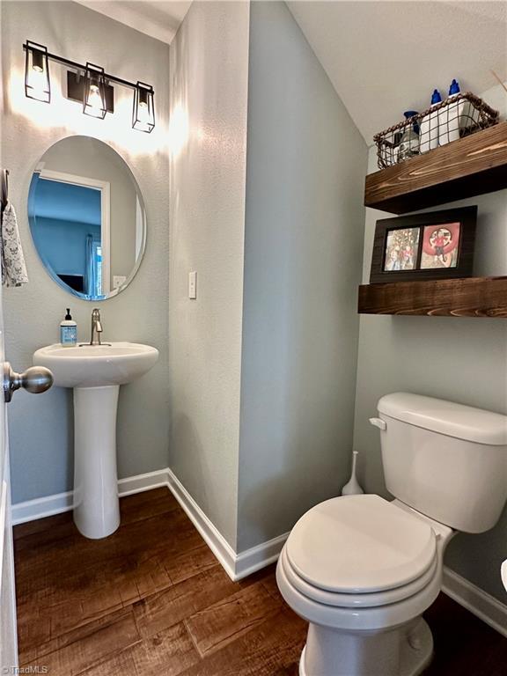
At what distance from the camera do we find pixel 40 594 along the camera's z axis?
1.30 meters

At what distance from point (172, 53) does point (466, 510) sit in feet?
7.89

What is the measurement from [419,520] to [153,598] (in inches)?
39.4

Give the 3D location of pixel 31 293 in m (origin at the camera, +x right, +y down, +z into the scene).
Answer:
(-1.03, -0.21, 1.61)

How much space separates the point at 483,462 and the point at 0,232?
4.72 feet

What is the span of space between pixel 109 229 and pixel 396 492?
1.77 metres

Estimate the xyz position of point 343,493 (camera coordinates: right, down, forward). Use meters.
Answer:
(0.42, 0.73, 1.63)

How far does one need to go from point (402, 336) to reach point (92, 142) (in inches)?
67.7

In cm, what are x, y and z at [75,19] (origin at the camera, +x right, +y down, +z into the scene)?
(-82, -147, 160)

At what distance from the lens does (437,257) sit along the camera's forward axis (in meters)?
1.23

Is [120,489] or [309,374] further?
[120,489]

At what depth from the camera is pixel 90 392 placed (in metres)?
1.56

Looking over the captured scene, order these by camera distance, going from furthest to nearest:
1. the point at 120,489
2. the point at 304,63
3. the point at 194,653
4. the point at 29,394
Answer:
1. the point at 120,489
2. the point at 29,394
3. the point at 304,63
4. the point at 194,653

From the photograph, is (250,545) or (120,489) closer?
(250,545)

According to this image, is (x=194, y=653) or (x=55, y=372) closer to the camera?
(x=194, y=653)

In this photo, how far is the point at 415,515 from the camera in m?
1.19

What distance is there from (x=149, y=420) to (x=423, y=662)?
5.08ft

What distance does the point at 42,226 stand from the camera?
63.7 inches

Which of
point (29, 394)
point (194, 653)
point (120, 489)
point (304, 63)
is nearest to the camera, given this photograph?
point (194, 653)

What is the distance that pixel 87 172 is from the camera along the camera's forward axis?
1.71 metres

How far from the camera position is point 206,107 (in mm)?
1484

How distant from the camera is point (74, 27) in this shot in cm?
161

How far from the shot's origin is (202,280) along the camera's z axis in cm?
157
